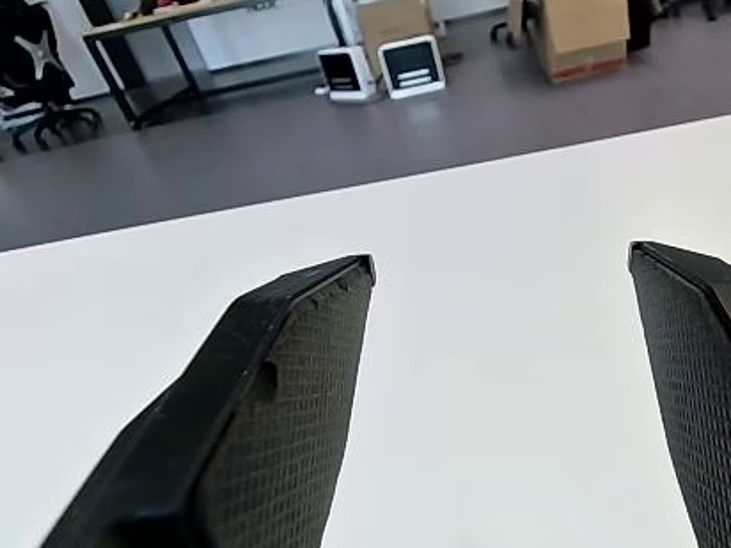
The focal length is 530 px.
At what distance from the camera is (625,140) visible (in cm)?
40.8

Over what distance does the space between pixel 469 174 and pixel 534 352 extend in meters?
0.219

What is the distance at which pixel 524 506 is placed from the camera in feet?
0.649

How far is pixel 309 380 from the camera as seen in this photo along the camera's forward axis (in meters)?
0.077

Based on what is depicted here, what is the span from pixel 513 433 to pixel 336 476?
0.160 metres

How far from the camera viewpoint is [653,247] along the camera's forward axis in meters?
0.083

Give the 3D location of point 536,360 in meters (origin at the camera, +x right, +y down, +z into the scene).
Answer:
(0.084, 0.043, 0.256)

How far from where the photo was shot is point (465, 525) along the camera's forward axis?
0.200 metres

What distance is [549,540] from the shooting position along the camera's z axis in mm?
185

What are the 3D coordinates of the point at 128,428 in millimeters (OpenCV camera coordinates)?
(-25, 16, 64)

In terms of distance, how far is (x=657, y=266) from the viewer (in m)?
0.077

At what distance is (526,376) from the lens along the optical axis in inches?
9.84

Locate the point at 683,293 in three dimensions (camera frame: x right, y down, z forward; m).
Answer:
(0.043, 0.003, 0.068)

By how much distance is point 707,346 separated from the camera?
0.062m
